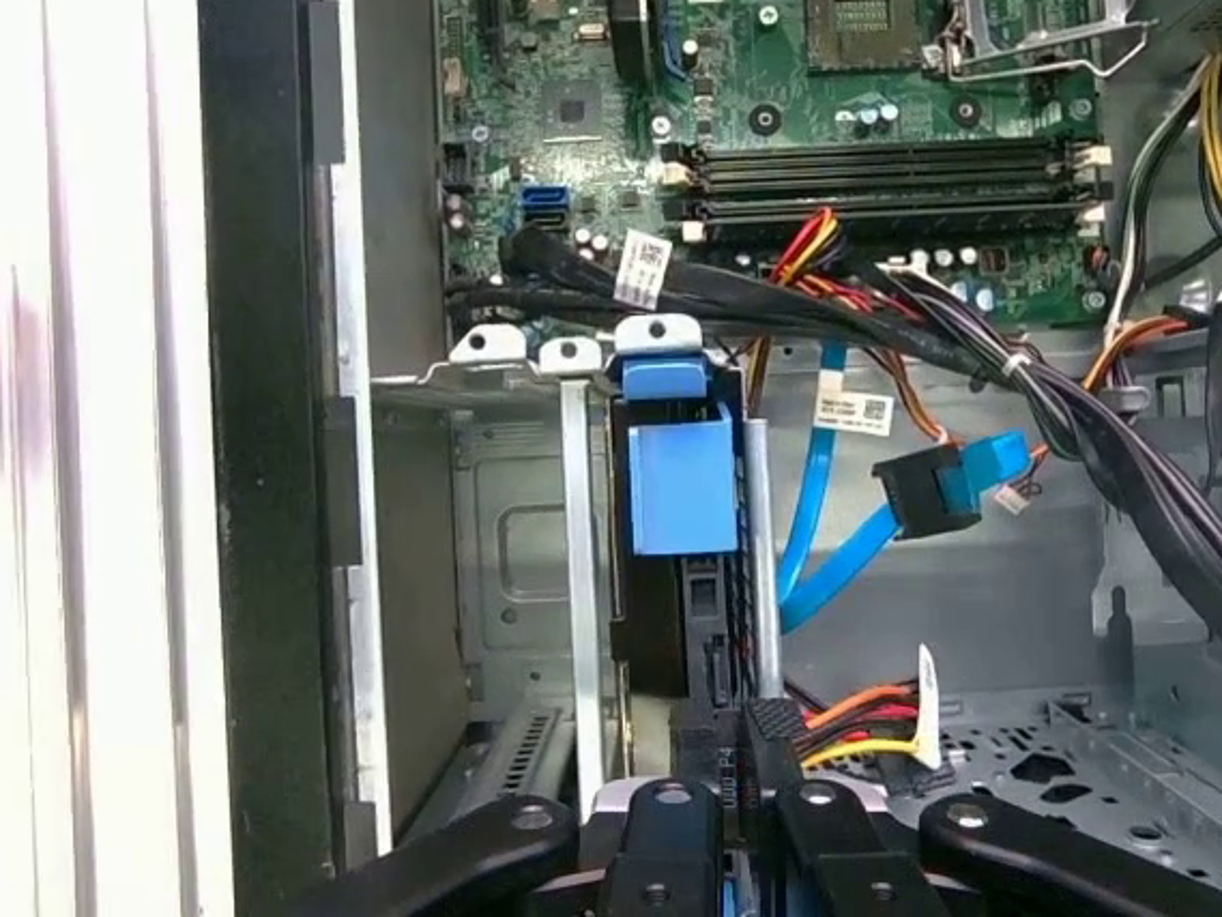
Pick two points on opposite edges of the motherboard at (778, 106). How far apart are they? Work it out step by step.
Physical size ≈ 24.3 cm
Endpoints: (441, 106), (1098, 106)
Size in the image = 1098 - 441 = 657 px
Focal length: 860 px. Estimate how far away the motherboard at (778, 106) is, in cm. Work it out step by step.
Depth = focal length * physical size / size in the image = 860 * 24.3 / 657 = 31.8 cm
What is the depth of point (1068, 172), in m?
0.304
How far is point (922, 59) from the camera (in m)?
0.314
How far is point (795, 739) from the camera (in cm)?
14.4
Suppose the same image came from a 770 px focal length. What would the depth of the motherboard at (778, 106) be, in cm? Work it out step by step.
Depth = focal length * physical size / size in the image = 770 * 24.3 / 657 = 28.5 cm
